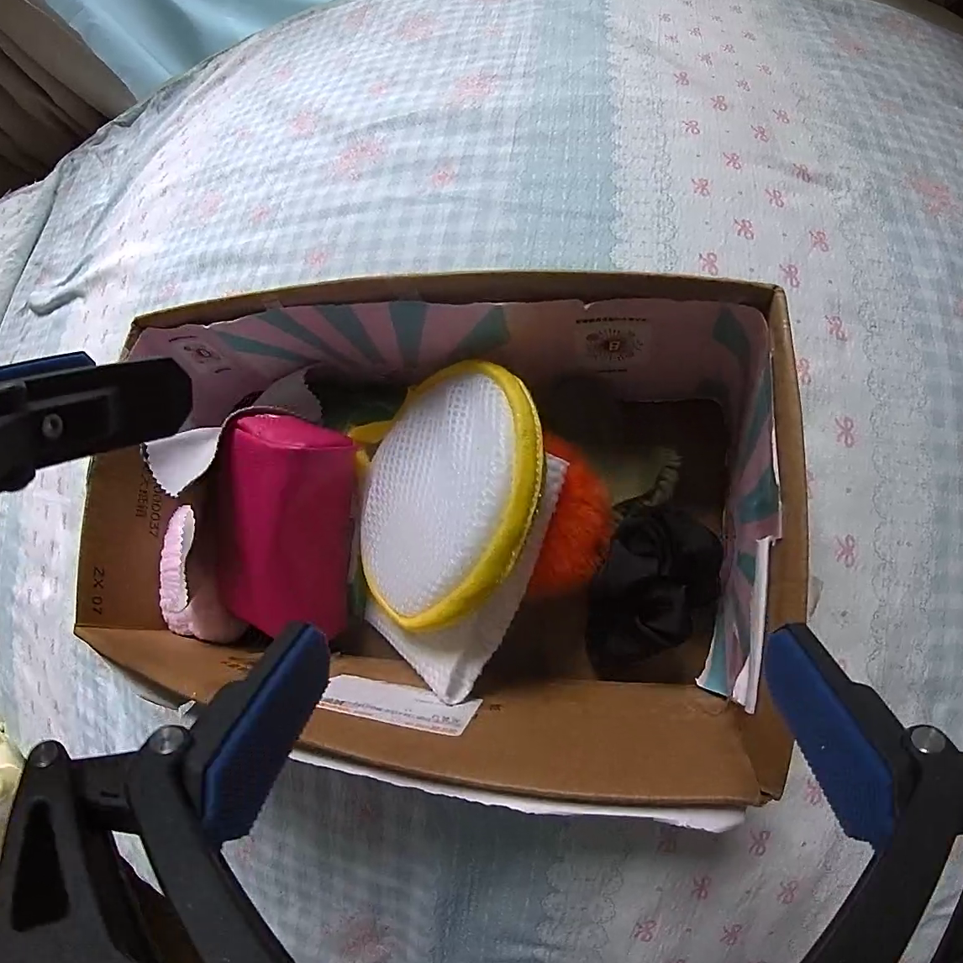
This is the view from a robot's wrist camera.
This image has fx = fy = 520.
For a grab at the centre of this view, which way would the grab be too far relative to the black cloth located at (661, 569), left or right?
Left.
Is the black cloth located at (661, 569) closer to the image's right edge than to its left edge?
Yes.
